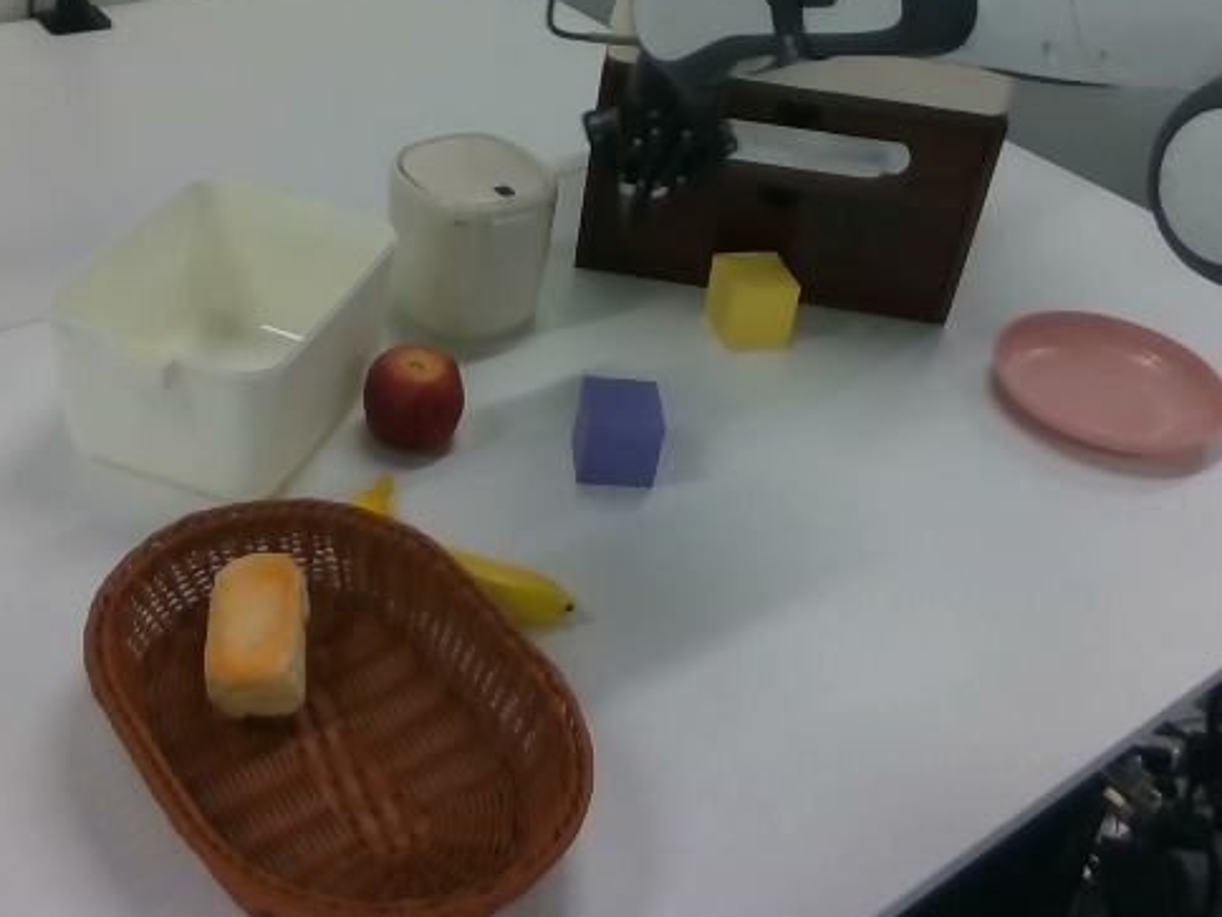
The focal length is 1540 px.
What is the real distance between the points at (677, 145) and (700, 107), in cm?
5.7
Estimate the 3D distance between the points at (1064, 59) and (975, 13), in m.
0.050
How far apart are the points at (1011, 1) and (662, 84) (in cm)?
36.6
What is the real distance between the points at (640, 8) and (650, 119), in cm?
21.5
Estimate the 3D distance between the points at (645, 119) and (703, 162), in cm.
6.9
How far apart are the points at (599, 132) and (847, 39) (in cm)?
34.1
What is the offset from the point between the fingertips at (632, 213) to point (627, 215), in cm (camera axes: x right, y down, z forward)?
-0.5, 0.3, -1.2
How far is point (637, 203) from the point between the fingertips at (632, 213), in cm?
2.3
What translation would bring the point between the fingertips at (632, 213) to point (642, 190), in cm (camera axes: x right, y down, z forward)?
0.5, -1.6, -3.2
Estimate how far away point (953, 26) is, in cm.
80.1
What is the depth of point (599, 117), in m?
1.175
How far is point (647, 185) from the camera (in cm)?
122.7
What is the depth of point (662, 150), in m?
1.194
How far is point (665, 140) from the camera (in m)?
1.186
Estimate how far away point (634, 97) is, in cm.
115.3
